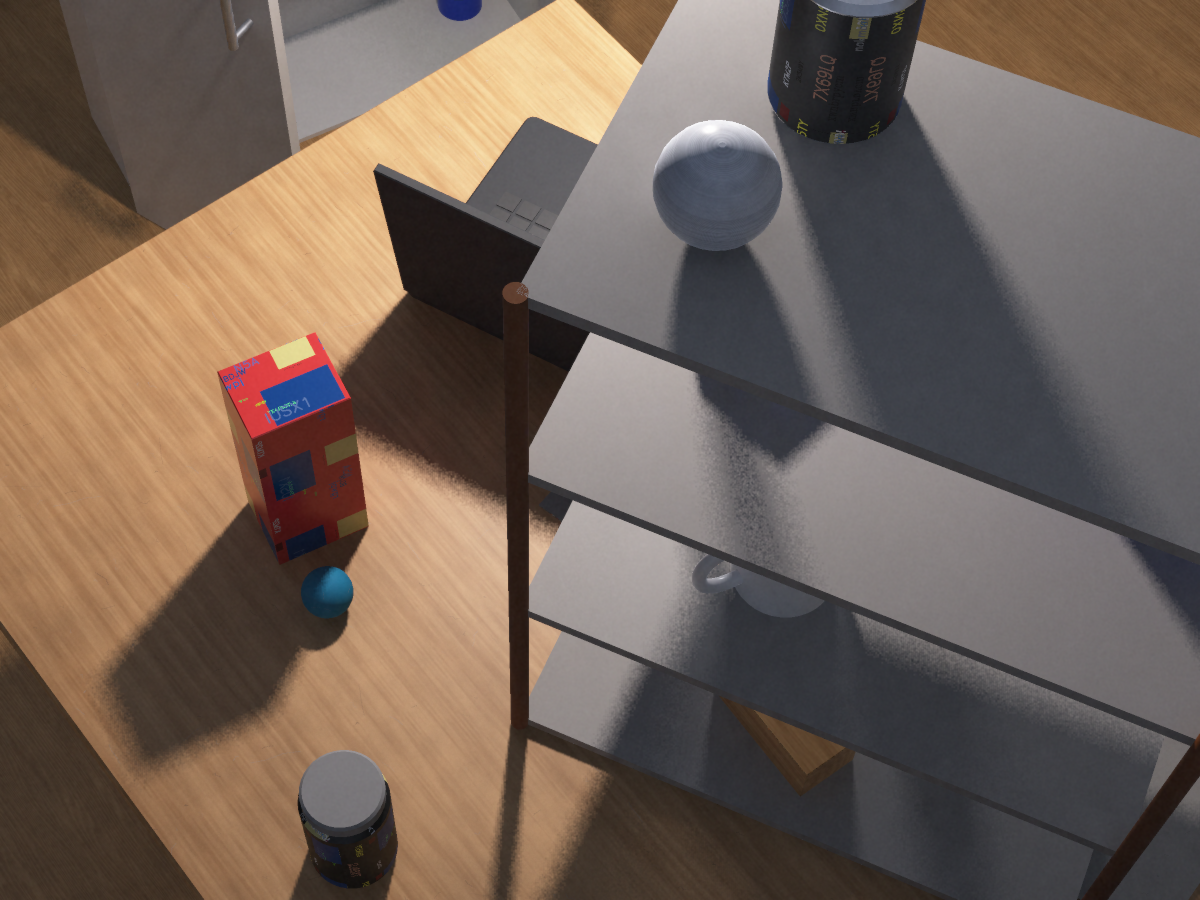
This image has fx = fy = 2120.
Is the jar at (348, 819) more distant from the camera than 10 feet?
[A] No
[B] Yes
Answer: [A] No
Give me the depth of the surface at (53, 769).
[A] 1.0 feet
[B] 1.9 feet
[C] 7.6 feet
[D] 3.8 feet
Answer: [C] 7.6 feet
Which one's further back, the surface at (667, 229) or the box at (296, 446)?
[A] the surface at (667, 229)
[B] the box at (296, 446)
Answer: [B] the box at (296, 446)
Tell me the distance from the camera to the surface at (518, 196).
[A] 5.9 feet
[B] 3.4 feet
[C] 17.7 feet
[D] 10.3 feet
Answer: [A] 5.9 feet
